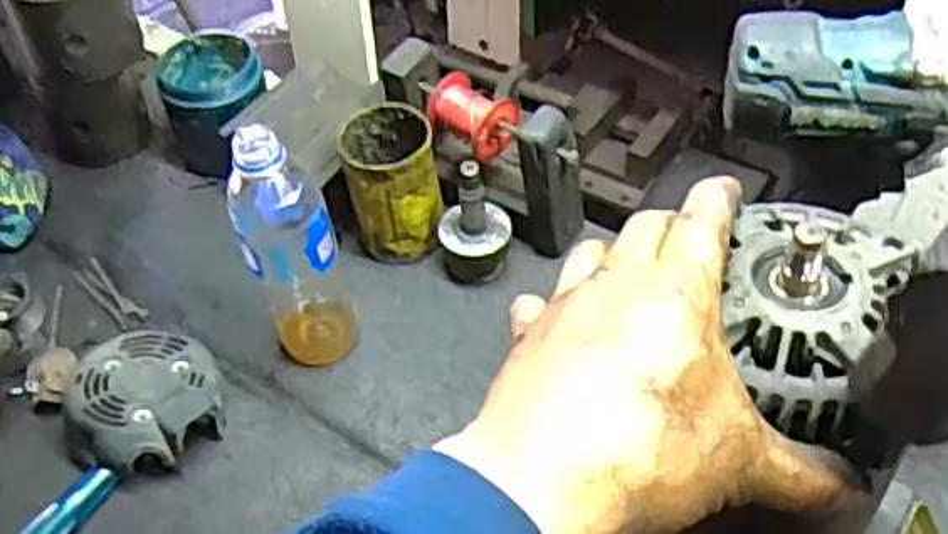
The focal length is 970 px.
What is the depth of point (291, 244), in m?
0.660
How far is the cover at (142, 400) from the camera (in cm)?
71.2
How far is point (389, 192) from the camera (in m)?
0.772
